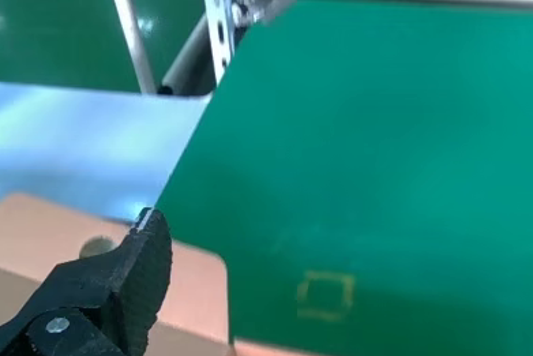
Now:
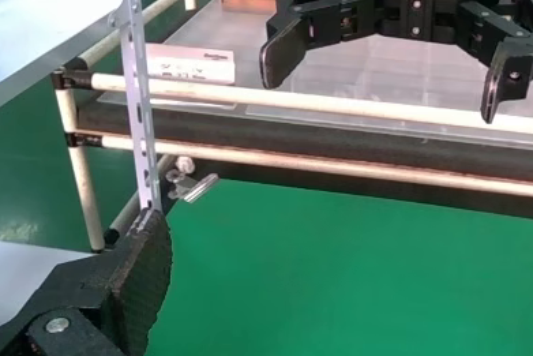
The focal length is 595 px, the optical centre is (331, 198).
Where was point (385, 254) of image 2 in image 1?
[515, 68]
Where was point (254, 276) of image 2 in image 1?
[361, 96]
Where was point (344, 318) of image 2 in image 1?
[480, 139]
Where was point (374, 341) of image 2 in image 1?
[522, 163]
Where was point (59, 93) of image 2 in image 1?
out of view
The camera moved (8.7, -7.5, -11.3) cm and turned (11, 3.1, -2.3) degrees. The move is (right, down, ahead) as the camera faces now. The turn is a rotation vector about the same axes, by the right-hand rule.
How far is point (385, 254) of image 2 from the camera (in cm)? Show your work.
Match in image 1: (515, 68)
Lens distortion: small
Corrected for the turn = (515, 68) rotated by (-11, -3.1, 2.3) degrees = (479, 192)
Disparity in x = 479 - 385 = 94 px
Pixels from centre = 479 - 331 = 148 px
Depth = (focal length · move right - pixels from centre · move ahead) / disparity = (595 · 8.7 - 148 · (-11.3)) / 94 = (5176.5 - (-1672.4)) / 94 = 6848.9 / 94 = 72.9 cm
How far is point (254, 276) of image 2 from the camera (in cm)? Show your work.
Match in image 1: (361, 96)
Lens distortion: small
Corrected for the turn = (361, 96) rotated by (-11, -3.1, 2.3) degrees = (330, 212)
Disparity in x = 330 - 254 = 76 px
Pixels from centre = 330 - 331 = -1 px
Depth = (focal length · move right - pixels from centre · move ahead) / disparity = (595 · 8.7 - (-1) · (-11.3)) / 76 = (5176.5 - 11.3) / 76 = 5165.2 / 76 = 68.0 cm
